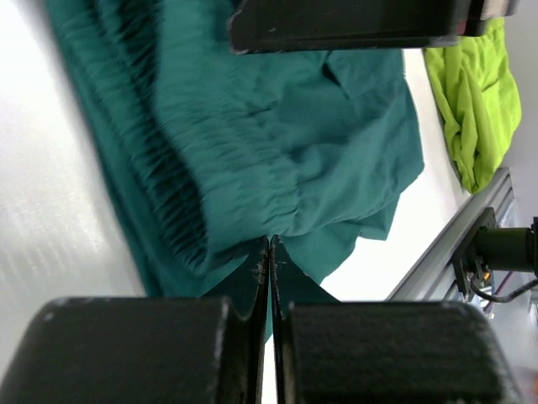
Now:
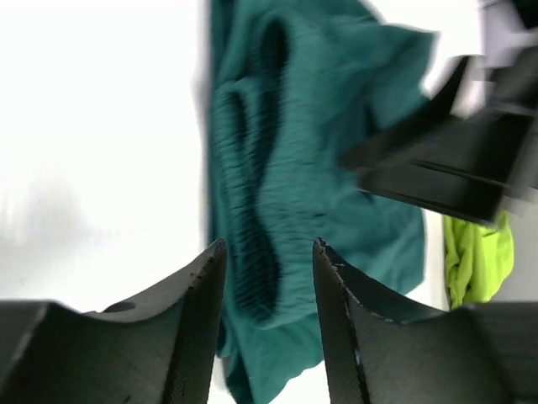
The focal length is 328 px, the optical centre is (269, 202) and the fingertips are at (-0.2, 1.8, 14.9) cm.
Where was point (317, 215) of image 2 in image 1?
[255, 111]
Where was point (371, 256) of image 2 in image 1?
[340, 145]
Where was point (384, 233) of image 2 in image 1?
[356, 118]
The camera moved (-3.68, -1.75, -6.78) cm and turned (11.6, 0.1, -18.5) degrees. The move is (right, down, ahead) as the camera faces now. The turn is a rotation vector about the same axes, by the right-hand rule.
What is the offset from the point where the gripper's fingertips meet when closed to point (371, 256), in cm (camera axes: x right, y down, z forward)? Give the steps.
Same point in image 1: (340, 145)
Lens distortion: small
Corrected for the turn = (340, 145) rotated by (-11.6, -0.1, 18.5) degrees = (343, 236)
Shift in x = 343 - 371 = -28 px
Pixels from centre = 343 - 269 = 74 px
Depth = (focal length * move right - pixels from centre * move ahead) / shift = (328 * (-3.68) - 74 * (-6.78)) / (-28) = (-1207.04 - (-501.72)) / (-28) = -705.32 / (-28) = 25.2 cm
Right of the camera = (x - centre x) * depth / focal length = (371 - 269) * 25.2 / 328 = 7.8 cm
Down from the camera = (y - centre y) * depth / focal length = (256 - 202) * 25.2 / 328 = 4.1 cm
From the fingertips = (right, down, depth) - fingertips = (7.8, 4.1, 25.2) - (-0.2, 1.8, 14.9) = (8.0, 2.3, 10.3) cm
Between the fingers? no
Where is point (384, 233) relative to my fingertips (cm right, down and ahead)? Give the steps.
Same point in image 1: (356, 118)
Lens distortion: small
Corrected for the turn = (356, 118) rotated by (-11.6, -0.1, 18.5) degrees = (365, 216)
Shift in x = 365 - 384 = -19 px
Pixels from centre = 365 - 269 = 96 px
Depth = (focal length * move right - pixels from centre * move ahead) / shift = (328 * (-3.68) - 96 * (-6.78)) / (-19) = (-1207.04 - (-650.88)) / (-19) = -556.16 / (-19) = 29.3 cm
Right of the camera = (x - centre x) * depth / focal length = (384 - 269) * 29.3 / 328 = 10.3 cm
Down from the camera = (y - centre y) * depth / focal length = (233 - 202) * 29.3 / 328 = 2.8 cm
From the fingertips = (right, down, depth) - fingertips = (10.3, 2.8, 29.3) - (-0.2, 1.8, 14.9) = (10.5, 1.0, 14.4) cm
Between the fingers? no
